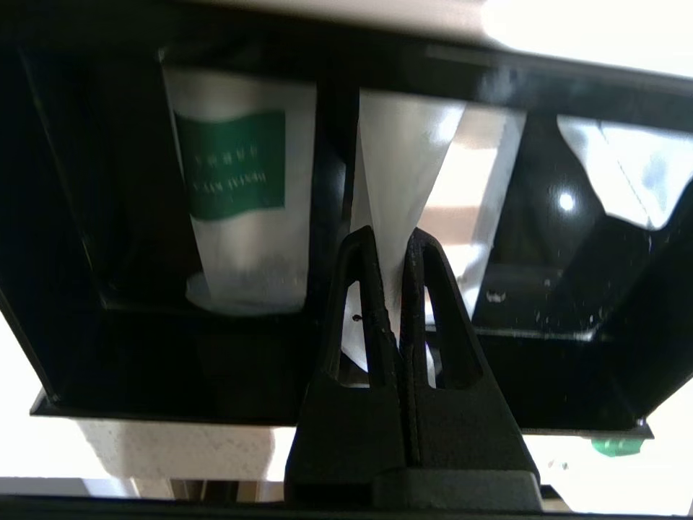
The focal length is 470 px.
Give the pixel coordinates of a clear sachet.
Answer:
(632,173)

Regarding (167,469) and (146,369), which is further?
(167,469)

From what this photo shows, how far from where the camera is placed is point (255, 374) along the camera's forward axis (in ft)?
0.529

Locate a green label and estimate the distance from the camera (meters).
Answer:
(237, 188), 0.119 meters

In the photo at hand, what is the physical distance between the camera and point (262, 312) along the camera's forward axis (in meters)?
0.168

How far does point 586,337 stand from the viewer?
192 millimetres

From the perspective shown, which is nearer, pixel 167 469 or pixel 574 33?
pixel 574 33

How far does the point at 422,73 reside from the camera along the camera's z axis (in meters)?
0.064

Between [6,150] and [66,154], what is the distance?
21mm

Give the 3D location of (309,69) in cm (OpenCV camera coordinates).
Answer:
(-0.5, -2.6, 6.4)

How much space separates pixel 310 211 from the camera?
5.47 inches

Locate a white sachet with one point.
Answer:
[404,158]

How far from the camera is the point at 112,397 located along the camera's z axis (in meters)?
0.148

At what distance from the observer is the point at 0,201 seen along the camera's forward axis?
10.8 cm

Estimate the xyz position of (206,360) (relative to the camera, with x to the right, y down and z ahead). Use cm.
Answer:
(-4.9, 3.5, 16.2)

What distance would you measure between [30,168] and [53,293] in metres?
0.037

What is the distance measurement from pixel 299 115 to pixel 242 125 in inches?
0.57

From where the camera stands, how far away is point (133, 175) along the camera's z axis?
0.450 ft

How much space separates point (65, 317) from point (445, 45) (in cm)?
13.4

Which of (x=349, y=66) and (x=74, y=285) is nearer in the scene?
(x=349, y=66)
